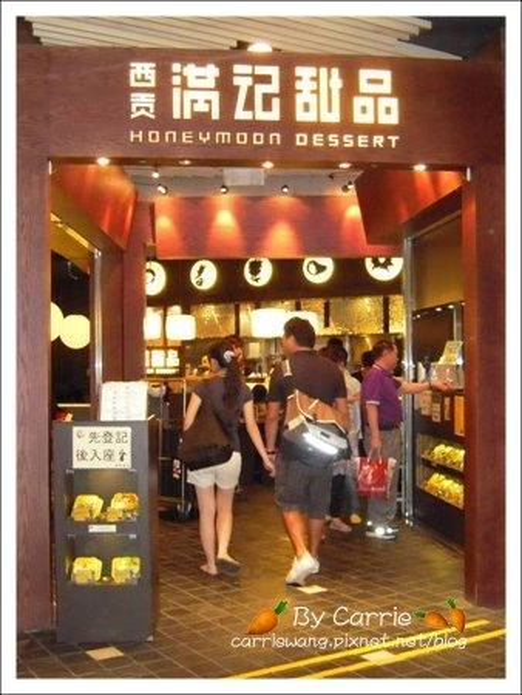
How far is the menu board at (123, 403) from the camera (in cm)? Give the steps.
Edges: (99, 400), (147, 400)
Real span ≈ 26.0 cm
Span in pixels = 147 - 99 = 48 px
Focal length ≈ 560 px
Distance = focal length × real span / span in pixels = 560 × 26.0 / 48 = 303.3 cm
